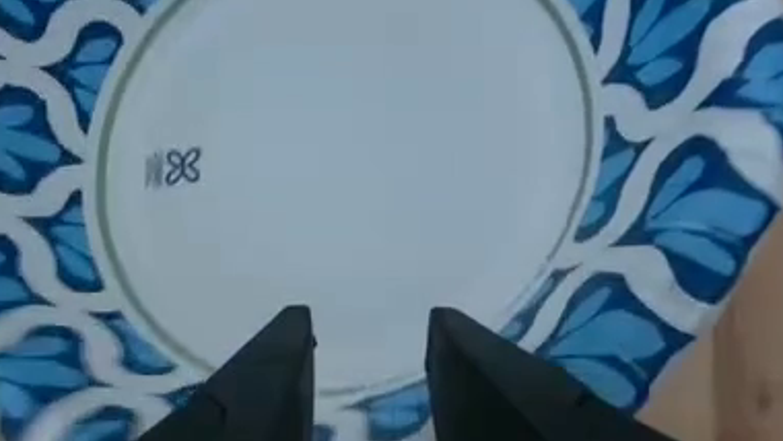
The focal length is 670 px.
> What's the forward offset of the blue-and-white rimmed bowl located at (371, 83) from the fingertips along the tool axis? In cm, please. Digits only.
8.6
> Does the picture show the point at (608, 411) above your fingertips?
no
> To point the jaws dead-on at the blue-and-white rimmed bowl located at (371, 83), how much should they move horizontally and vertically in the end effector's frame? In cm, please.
right by 0.2 / up by 3.0
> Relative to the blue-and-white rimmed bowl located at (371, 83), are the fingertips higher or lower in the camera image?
lower
